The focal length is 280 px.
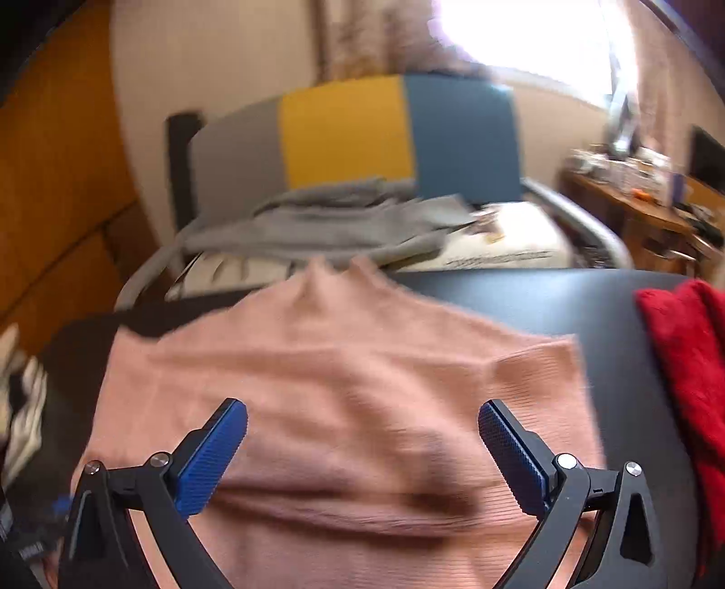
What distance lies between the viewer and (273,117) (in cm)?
67.8

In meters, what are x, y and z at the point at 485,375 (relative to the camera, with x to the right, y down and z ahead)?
(0.095, 0.046, 0.197)

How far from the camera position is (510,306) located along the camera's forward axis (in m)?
0.292

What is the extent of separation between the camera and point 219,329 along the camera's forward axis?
29.6 cm

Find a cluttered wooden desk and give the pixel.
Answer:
[635, 204]

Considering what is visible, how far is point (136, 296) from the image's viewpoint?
1.812 feet

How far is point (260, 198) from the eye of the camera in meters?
0.797

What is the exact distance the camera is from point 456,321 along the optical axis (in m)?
0.261

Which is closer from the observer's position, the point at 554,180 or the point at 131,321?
the point at 131,321

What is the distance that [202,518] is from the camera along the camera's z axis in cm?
13.8

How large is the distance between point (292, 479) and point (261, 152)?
2.918 feet

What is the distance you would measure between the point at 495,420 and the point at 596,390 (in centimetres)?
20.0

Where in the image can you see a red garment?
(684, 362)

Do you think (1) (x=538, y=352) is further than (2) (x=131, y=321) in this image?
No

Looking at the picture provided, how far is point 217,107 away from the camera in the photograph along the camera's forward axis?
0.763m

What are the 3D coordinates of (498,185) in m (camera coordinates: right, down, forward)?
(0.424, -0.406, 0.724)

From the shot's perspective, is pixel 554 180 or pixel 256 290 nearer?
pixel 256 290

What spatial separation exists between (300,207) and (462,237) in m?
0.438

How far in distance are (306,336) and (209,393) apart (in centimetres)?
11.2
